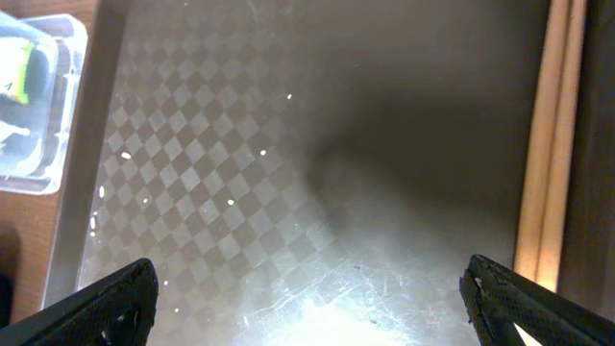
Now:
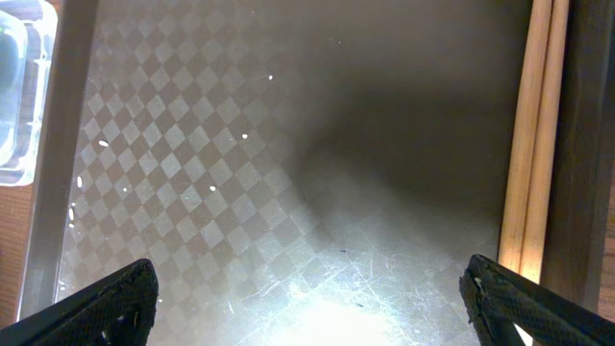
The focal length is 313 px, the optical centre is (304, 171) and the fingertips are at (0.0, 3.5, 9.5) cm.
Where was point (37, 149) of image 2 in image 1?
[64, 159]
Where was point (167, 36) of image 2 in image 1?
[190, 53]
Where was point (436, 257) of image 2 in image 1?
[450, 276]
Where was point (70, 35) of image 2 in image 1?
[98, 51]
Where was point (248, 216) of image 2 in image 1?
[264, 231]
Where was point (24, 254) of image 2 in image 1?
[48, 260]
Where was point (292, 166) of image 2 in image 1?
[309, 183]
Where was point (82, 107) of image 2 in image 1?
[106, 120]
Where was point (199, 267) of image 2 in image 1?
[215, 279]
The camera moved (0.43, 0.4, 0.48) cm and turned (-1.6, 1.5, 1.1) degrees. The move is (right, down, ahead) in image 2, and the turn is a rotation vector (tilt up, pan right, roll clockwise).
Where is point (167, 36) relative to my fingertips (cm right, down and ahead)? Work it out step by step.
Match in image 1: (190, 53)
Lens distortion: small
Without the rotation = (190, 53) rotated by (1.6, -1.5, -1.1) degrees = (177, 44)
Parallax in x = 177 - 167 = 10 px
Pixels from centre = 177 - 304 = -127 px
Depth = (focal length * move right - pixels from centre * move ahead) / parallax = (313 * 0.43 - (-127) * 0.48) / 10 = (134.59 - (-60.96)) / 10 = 195.55 / 10 = 19.6 cm
Right of the camera ≈ -8.7 cm
Down from the camera ≈ -8.6 cm
Offset = (right, down, depth) - fingertips = (-8.7, -8.6, 19.6) - (0.0, 3.5, 9.5) = (-8.7, -12.1, 10.1) cm
Would closing now pinch that exact spot? no
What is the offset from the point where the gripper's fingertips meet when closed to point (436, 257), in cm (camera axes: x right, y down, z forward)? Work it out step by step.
Match in image 1: (450, 276)
Lens distortion: small
Without the rotation = (450, 276) rotated by (1.6, -1.5, -1.1) degrees = (441, 263)
Parallax in y = 263 - 257 = 6 px, too small to triangulate
Depth ≈ 14.0 cm
Right of the camera = (x - centre x) * depth / focal length = (436 - 304) * 14.0 / 313 = 5.9 cm
Down from the camera = (y - centre y) * depth / focal length = (257 - 171) * 14.0 / 313 = 3.8 cm
Offset = (right, down, depth) - fingertips = (5.9, 3.8, 14.0) - (0.0, 3.5, 9.5) = (5.9, 0.3, 4.5) cm
Would closing now pinch that exact spot? no
